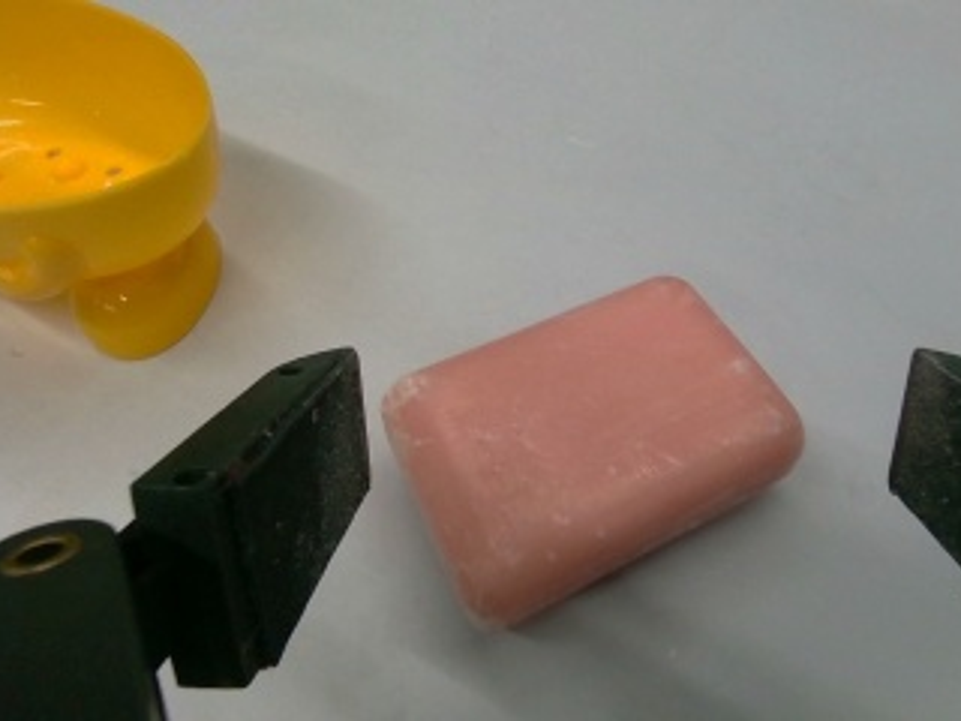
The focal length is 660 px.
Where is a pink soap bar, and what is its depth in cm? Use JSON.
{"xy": [587, 434], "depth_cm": 12.8}
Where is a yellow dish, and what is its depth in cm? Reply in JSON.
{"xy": [79, 142], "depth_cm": 17.8}
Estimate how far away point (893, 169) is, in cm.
22.0
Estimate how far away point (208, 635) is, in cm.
6.5
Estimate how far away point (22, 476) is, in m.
0.150
